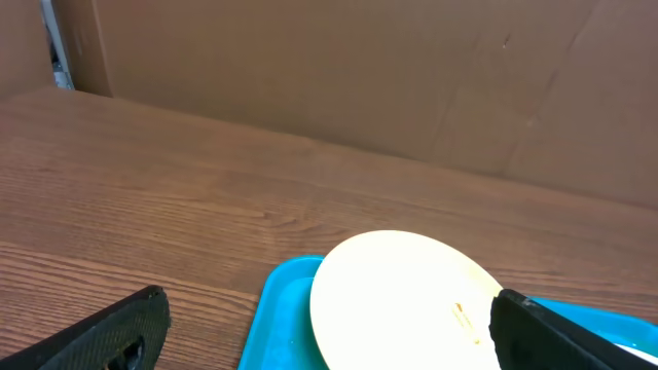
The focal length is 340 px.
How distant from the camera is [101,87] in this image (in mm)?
638

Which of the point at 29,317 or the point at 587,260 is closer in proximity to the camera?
the point at 29,317

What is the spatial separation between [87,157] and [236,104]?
0.260 metres

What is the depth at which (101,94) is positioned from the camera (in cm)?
64.5

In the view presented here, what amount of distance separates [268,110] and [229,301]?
406 millimetres

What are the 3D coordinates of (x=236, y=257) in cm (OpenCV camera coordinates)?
(-9.2, 7.0, 33.0)

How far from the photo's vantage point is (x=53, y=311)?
0.812 feet

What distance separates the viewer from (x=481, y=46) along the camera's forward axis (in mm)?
512

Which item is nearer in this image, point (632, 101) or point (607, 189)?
point (632, 101)

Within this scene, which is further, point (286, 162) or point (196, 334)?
point (286, 162)

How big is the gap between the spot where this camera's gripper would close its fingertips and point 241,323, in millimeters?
203

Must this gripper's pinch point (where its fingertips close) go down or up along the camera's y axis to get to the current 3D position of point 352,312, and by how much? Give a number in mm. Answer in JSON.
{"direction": "down", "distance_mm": 73}

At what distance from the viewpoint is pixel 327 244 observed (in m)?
0.373

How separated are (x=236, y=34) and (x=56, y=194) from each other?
1.158ft

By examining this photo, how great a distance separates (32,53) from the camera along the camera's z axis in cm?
58.4

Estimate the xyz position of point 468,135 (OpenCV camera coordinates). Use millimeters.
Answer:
(245, -91, 591)

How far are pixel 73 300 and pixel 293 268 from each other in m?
0.175

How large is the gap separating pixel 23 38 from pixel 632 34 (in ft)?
3.193

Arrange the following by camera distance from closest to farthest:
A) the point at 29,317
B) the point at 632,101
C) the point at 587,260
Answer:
1. the point at 29,317
2. the point at 587,260
3. the point at 632,101

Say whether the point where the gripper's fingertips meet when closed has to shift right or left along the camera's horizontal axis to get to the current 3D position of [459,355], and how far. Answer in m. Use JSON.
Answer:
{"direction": "right", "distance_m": 0.106}

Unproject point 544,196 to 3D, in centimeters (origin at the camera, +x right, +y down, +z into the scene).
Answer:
(38.3, 1.9, 59.2)

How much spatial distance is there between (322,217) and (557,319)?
1.139ft

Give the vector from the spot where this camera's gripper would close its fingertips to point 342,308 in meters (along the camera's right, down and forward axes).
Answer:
(0.011, 0.068, 0.183)

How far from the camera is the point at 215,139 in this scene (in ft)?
1.778

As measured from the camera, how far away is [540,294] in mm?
367

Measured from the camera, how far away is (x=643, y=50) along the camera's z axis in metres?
0.500

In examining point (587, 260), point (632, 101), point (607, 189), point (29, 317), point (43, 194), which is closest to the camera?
point (29, 317)
